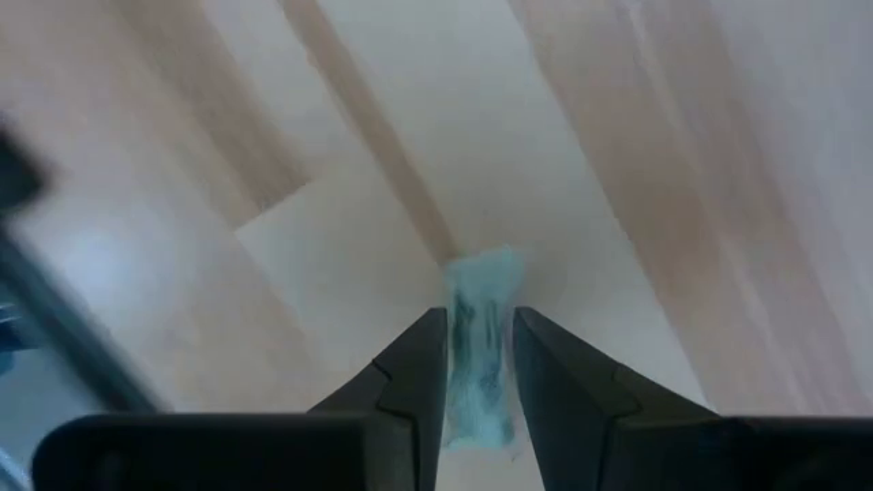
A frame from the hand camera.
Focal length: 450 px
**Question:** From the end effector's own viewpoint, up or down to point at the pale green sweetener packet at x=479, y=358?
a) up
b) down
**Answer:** b)

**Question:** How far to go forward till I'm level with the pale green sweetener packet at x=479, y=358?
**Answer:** 0.7 centimeters

